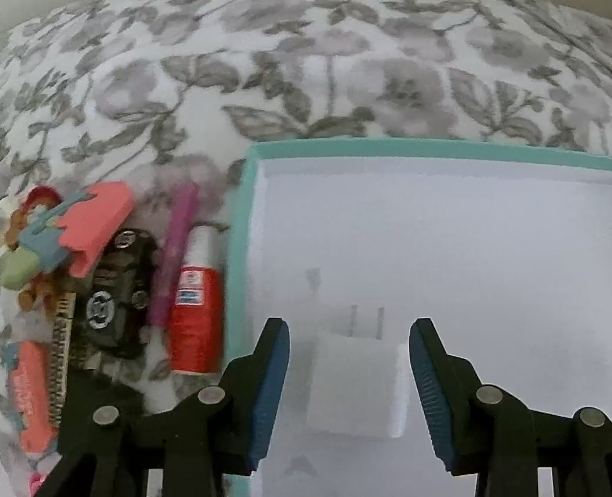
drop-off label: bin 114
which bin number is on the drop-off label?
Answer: The drop-off label says bin 114.
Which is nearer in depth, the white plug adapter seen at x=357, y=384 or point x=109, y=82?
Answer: When the white plug adapter seen at x=357, y=384 and point x=109, y=82 are compared by distance to the camera, the closer is the white plug adapter seen at x=357, y=384.
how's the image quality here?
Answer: The image is a bit soft and grainy, with muted light.
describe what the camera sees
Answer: A gripper is positioned over a white block with two prongs in a white tray with a teal rim, with assorted small items beside it on a floral cloth.
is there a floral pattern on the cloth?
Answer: Yes, there is.
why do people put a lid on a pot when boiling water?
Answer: A lid traps heat, so the water boils faster.
